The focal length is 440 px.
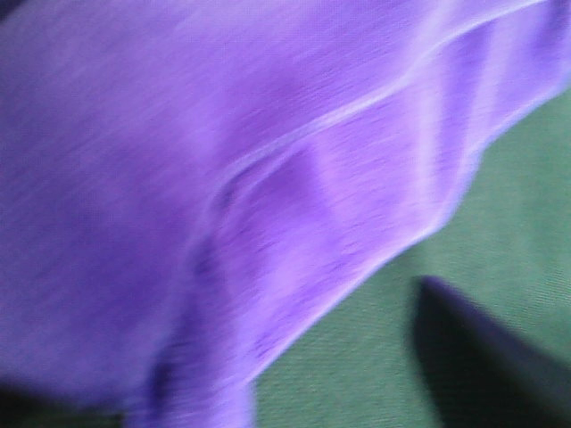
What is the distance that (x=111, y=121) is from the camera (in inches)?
3.91

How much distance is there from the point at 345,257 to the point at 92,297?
0.083 metres

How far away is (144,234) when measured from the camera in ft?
0.354

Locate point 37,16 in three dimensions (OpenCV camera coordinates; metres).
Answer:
(-0.049, -0.035, 0.088)

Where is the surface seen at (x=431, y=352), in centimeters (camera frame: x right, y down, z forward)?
(3.7, 4.0, 11.1)

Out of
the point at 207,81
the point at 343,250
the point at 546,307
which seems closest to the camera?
the point at 207,81

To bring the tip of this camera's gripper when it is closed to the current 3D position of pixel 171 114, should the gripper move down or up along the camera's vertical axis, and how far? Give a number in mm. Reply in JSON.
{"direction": "up", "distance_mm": 51}

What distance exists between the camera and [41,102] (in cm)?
9.1

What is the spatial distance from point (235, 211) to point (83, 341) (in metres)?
0.050

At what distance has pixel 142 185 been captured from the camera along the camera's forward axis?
10.4 cm

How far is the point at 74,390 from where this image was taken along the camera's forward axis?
0.260 ft

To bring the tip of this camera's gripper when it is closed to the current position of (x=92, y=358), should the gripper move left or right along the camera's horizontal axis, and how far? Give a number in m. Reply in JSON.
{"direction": "left", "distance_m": 0.038}

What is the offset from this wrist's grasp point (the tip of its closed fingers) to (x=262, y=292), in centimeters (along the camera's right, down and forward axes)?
(-0.6, -0.2, 1.3)

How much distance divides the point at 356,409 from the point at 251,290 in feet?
0.278

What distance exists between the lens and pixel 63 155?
0.094 meters

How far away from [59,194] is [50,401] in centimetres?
4.2

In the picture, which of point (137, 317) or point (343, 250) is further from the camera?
point (343, 250)

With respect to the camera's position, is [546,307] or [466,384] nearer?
[466,384]

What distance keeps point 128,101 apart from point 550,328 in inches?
12.25

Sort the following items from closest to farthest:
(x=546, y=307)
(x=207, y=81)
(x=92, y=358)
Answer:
(x=92, y=358) → (x=207, y=81) → (x=546, y=307)

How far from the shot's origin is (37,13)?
3.45 inches

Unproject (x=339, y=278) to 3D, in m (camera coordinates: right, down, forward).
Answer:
(0.019, 0.029, 0.152)

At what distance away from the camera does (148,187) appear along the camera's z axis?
0.105 m

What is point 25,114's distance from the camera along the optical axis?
3.53 inches

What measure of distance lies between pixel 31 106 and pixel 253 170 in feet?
0.181

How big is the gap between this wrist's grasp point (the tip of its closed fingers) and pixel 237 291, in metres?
0.015

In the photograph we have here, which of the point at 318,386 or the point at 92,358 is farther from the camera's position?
the point at 318,386
